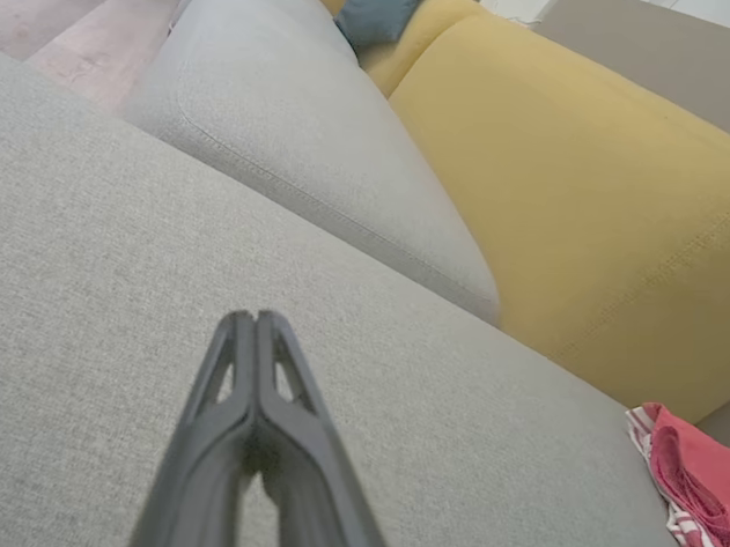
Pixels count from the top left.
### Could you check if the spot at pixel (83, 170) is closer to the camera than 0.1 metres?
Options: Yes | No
No

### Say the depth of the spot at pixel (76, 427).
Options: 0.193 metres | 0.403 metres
0.193 metres

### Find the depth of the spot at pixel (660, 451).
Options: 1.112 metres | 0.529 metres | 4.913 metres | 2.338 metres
0.529 metres

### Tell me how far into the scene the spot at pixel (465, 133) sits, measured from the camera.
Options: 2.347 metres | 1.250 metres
1.250 metres

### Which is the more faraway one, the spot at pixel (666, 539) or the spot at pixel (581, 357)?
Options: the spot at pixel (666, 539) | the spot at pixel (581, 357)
the spot at pixel (581, 357)

